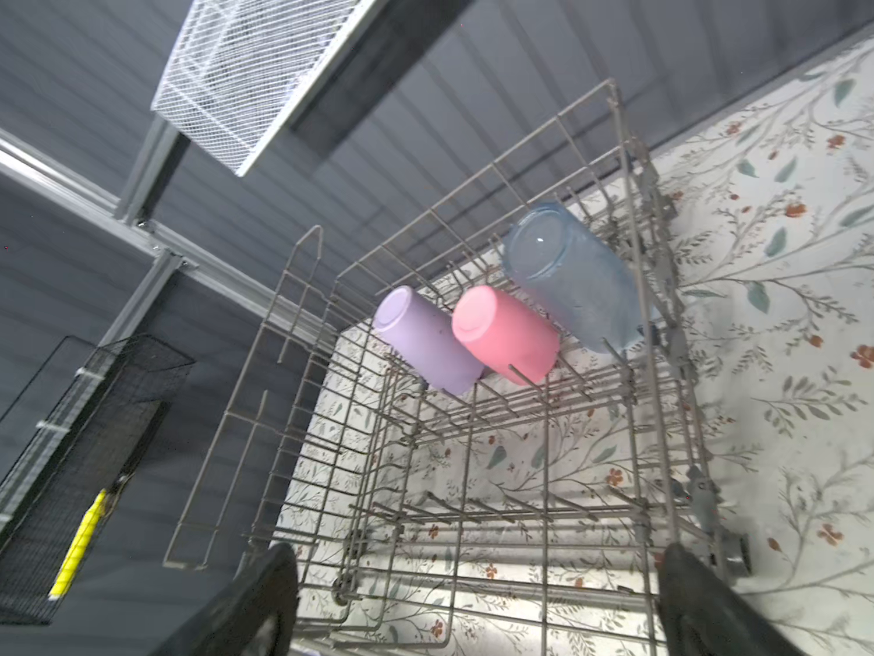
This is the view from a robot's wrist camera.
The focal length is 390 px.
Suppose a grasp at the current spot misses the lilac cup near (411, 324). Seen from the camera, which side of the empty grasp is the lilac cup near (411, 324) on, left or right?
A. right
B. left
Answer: B
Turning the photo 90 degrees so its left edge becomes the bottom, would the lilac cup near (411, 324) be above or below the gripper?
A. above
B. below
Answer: B
